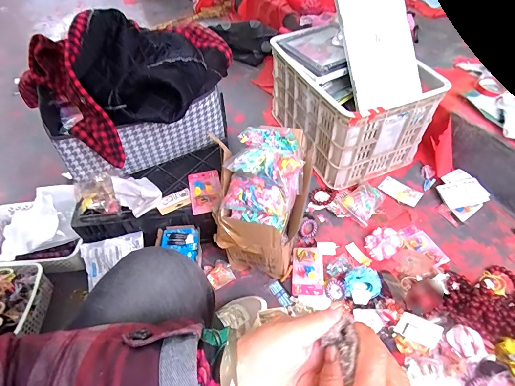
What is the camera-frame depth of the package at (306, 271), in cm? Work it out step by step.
Edge pixels: (307, 247), (307, 295)
True size across the line of sight ≈ 12.6 cm
Size in the image = 295 − 247 = 48 px
Focal length ≈ 320 px
Depth = focal length × true size ÷ size in the image = 320 × 12.6 ÷ 48 = 84.0 cm
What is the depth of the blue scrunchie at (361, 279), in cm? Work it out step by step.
Edge pixels: (343, 282), (381, 282)
True size across the line of sight ≈ 9.8 cm
Size in the image = 381 − 343 = 38 px
Depth = focal length × true size ÷ size in the image = 320 × 9.8 ÷ 38 = 82.5 cm
